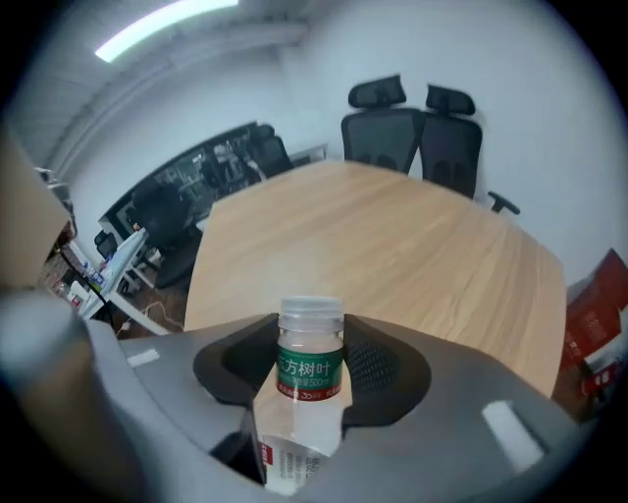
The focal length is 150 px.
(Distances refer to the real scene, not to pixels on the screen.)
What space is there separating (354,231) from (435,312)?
185 millimetres

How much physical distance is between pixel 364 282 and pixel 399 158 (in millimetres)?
666

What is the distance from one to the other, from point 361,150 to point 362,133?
9.5 centimetres

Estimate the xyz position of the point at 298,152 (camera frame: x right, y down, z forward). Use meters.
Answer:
(-0.165, -1.040, 1.414)

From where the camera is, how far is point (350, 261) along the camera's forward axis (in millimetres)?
220

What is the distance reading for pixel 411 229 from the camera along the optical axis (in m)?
0.244

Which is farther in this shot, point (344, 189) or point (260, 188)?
point (260, 188)

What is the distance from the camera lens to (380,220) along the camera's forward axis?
281mm

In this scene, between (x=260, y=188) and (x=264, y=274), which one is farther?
(x=260, y=188)

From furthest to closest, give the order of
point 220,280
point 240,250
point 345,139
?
point 345,139
point 240,250
point 220,280

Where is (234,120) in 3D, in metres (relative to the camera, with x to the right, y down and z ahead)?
(-1.116, -1.806, 1.516)

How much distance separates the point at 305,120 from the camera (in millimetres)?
1680

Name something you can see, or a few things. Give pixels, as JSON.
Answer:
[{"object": "clear bottle", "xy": [305, 394]}]

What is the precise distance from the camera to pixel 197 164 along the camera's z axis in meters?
1.753

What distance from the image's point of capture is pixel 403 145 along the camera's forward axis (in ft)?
1.688

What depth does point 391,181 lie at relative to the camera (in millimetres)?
424

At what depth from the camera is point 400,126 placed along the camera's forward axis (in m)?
0.482

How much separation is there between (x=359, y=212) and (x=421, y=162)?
0.662m
